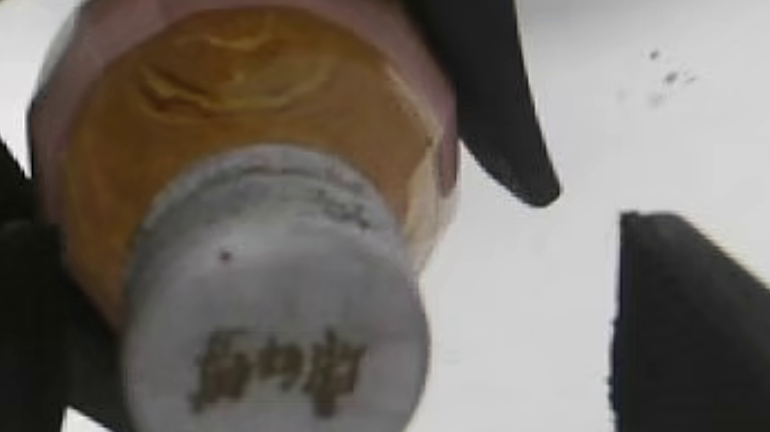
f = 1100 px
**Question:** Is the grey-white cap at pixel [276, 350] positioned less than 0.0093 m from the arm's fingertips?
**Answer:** nope

